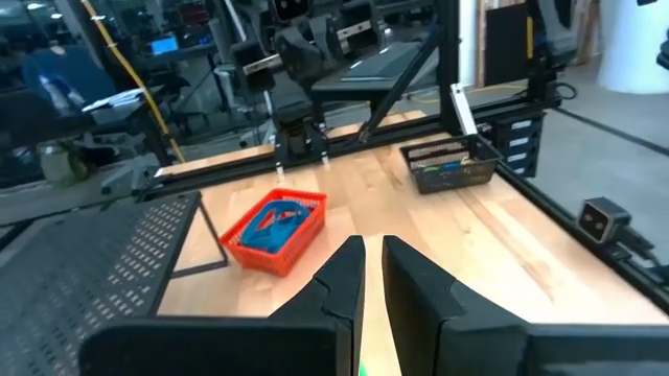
**Question:** the camera and the surface at (440, 126) more than 1700 millimetres apart? Answer in JSON.
**Answer:** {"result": false}

**Question:** is the surface at (469, 196) more distant from the lens than the surface at (243, 180)
Answer in JSON.
**Answer:** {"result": false}

**Question:** What is the distance between the camera and the surface at (216, 277)? (Unit: millimetres) Answer in JSON.
**Answer:** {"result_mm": 447}

**Question:** Which is at a greater distance from the camera, the surface at (502, 279) or the surface at (347, 157)? Answer in JSON.
**Answer:** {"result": "surface at (347, 157)"}

